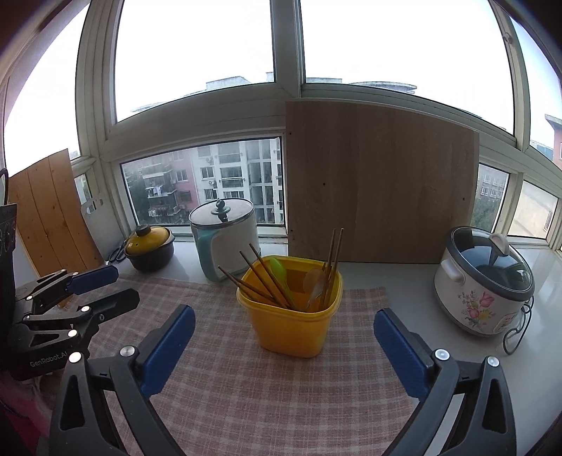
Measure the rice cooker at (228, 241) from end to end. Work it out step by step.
True size ≈ 19.1 cm
Edge pixels: (217, 199), (237, 273)
Size in pixels = √((237 - 217)² + (273 - 199)²) = 77 px
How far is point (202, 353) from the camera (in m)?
0.350
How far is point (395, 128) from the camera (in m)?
0.415
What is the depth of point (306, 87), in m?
0.462
